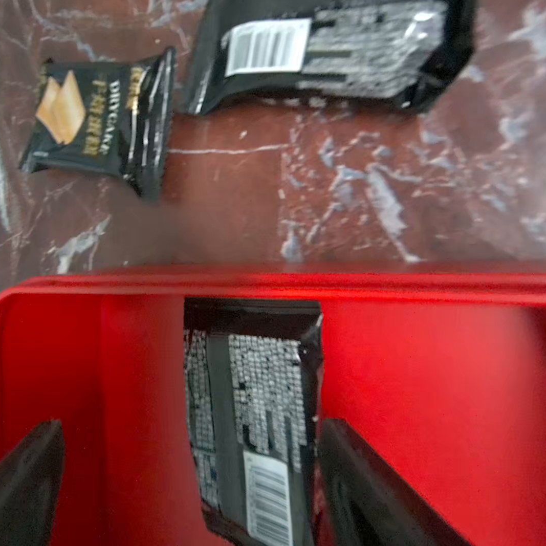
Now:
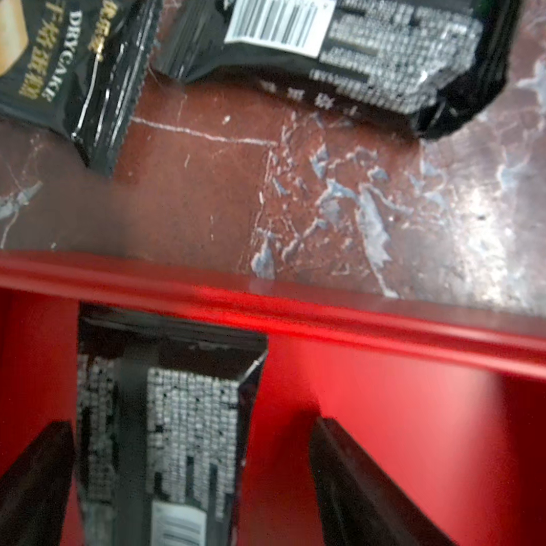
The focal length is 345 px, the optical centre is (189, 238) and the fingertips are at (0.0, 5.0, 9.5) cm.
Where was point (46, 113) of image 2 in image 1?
[105, 163]
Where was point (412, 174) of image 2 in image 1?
[415, 145]
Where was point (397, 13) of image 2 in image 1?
[363, 15]
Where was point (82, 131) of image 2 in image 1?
[132, 170]
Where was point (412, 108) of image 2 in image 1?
[394, 91]
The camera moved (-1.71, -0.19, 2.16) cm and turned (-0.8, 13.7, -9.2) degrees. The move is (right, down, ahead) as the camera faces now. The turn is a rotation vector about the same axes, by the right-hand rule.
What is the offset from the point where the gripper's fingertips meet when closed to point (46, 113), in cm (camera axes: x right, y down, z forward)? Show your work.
Same point in image 1: (105, 163)
Lens distortion: small, but non-square pixels can throw off triangulation
Estimated depth ≈ 10.9 cm
Right of the camera ≈ -4.5 cm
Down from the camera ≈ -3.7 cm
Offset = (right, down, depth) - fingertips = (-4.5, -3.7, 10.9) - (0.0, 5.0, 9.5) = (-4.5, -8.7, 1.4) cm
Between the fingers? no
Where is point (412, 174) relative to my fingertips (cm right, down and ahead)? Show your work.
Same point in image 1: (415, 145)
Lens distortion: small
Corrected for the turn = (415, 145) rotated by (0.8, -13.7, 9.2) degrees = (322, 178)
Shift in x = 322 - 412 = -90 px
Pixels from centre = 322 - 189 = 133 px
Depth = (focal length * move right - pixels from centre * move ahead) / shift = (345 * (-1.71) - 133 * 2.16) / (-90) = (-589.95 - 287.28) / (-90) = -877.23 / (-90) = 9.7 cm
Right of the camera = (x - centre x) * depth / focal length = (412 - 189) * 9.7 / 345 = 6.3 cm
Down from the camera = (y - centre y) * depth / focal length = (174 - 238) * 9.7 / 345 = -1.8 cm
Offset = (right, down, depth) - fingertips = (6.3, -1.8, 9.7) - (0.0, 5.0, 9.5) = (6.3, -6.8, 0.2) cm
Between the fingers? no
